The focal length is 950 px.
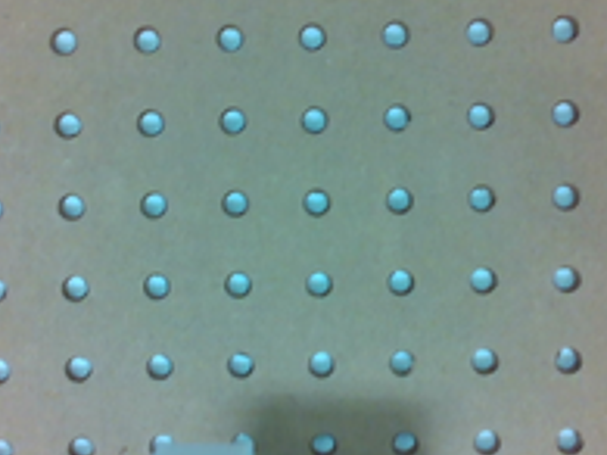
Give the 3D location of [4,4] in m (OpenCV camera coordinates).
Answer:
(-0.088, -0.065, 0.282)

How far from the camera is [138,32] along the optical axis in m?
0.282

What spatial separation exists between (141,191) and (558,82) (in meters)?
0.127

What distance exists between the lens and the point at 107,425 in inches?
11.38

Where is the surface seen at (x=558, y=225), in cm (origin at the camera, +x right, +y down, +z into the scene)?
(7.6, 0.0, 28.4)

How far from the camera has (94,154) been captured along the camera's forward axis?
28.4 cm

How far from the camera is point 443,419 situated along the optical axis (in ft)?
0.944

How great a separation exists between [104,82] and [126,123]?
0.53 inches

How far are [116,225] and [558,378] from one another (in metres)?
0.140

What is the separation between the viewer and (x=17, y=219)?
28.6 cm

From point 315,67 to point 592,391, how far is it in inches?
5.00

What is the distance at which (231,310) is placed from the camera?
11.27 inches

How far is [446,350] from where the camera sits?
0.286m

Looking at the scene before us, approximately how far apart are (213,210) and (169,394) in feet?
0.187

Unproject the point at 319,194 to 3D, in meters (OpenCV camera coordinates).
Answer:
(0.005, -0.010, 0.286)

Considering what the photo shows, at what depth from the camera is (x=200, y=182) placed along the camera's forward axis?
284 millimetres

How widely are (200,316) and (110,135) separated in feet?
0.197

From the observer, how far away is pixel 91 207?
11.22 inches
